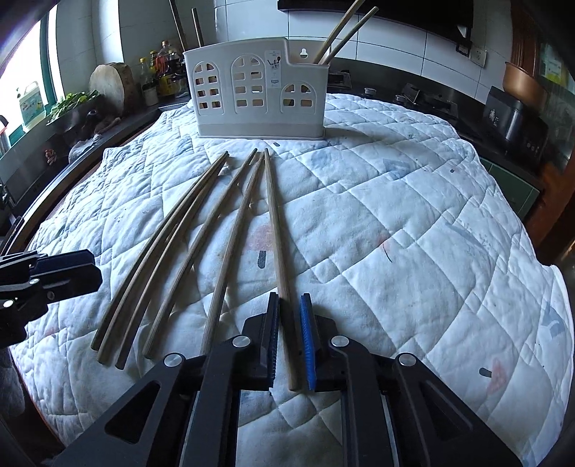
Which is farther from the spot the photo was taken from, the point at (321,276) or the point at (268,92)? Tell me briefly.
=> It's the point at (268,92).
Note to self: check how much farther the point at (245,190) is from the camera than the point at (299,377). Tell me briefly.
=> Around 95 millimeters, I think.
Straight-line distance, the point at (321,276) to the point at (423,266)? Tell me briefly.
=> ~82 millimeters
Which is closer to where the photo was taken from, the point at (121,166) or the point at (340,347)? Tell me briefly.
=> Pretty sure it's the point at (340,347).
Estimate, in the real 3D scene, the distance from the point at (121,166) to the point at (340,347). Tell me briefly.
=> Estimated: 381 millimeters.
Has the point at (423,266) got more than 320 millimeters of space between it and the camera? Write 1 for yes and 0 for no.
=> 0
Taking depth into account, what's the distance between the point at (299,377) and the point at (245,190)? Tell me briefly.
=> Around 158 millimeters, point to point.
